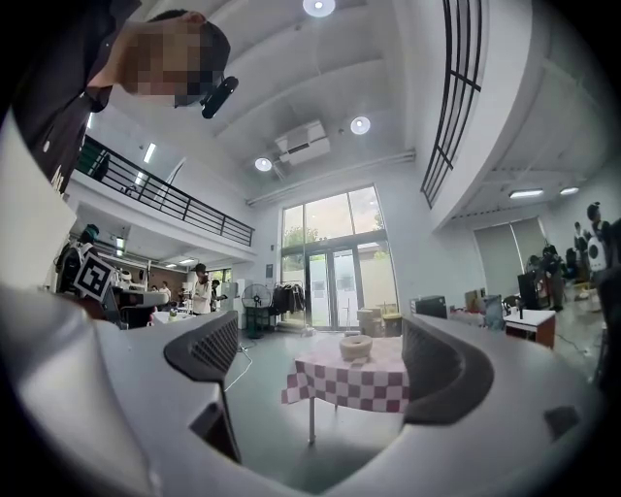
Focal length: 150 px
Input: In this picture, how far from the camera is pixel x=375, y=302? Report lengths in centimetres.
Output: 353.3
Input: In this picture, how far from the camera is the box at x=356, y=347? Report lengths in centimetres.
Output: 73.5
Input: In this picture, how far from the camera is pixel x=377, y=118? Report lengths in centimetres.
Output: 336.2
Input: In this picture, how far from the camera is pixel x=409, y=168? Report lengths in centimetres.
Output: 380.4
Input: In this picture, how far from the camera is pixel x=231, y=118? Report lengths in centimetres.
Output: 341.6
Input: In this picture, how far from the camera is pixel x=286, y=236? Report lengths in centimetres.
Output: 535.1
